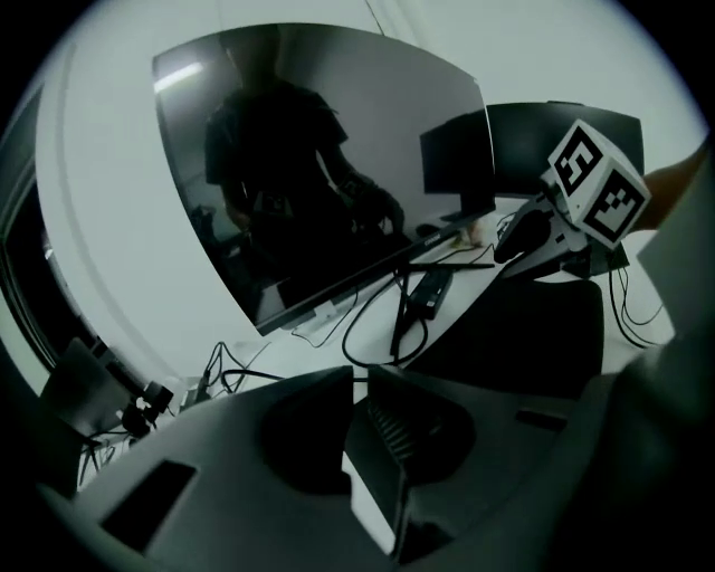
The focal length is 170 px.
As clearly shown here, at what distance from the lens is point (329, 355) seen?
0.28 metres

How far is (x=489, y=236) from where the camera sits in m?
0.41

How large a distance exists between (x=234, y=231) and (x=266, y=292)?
3.05 inches

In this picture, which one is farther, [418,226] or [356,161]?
[418,226]

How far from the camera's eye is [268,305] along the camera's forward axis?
0.19m

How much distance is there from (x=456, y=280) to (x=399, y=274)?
13.1 centimetres

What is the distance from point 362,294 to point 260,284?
247 mm

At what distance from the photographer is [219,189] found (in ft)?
0.42

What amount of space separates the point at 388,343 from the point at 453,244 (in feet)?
1.32

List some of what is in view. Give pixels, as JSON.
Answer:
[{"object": "mat", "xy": [524, 334]}]

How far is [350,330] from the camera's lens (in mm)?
314

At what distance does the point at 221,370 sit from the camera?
11.52 inches

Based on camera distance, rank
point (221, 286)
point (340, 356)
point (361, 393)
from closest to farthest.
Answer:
point (361, 393) < point (340, 356) < point (221, 286)

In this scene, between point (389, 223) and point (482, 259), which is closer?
point (389, 223)

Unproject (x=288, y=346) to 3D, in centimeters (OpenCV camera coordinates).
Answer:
(-14.1, 12.4, 31.7)

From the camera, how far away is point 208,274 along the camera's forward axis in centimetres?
29.9

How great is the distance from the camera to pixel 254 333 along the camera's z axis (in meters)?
0.38

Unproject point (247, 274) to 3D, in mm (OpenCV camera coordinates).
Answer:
(-125, -13, 170)
